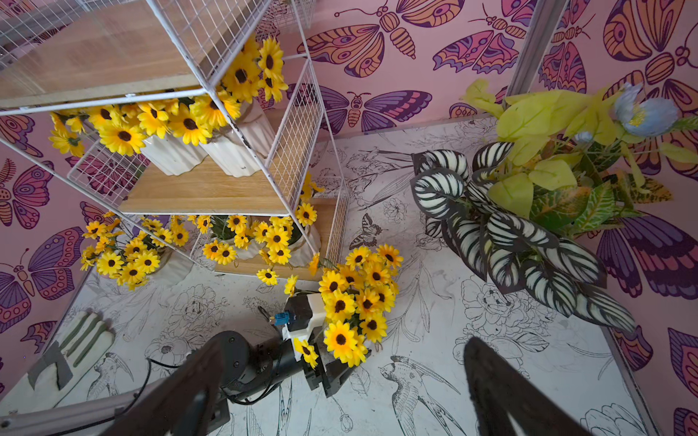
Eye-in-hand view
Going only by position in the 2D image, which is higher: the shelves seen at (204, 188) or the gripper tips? the shelves seen at (204, 188)
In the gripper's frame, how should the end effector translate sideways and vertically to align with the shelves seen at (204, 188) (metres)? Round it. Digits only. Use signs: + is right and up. -0.20, -0.04
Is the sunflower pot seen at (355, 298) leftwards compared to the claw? nope
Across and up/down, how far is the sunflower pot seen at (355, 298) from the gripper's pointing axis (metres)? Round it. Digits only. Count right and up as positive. 0.01, -0.15
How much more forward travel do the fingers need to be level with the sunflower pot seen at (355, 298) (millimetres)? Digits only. 179
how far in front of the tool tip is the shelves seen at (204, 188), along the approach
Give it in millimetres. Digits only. 265
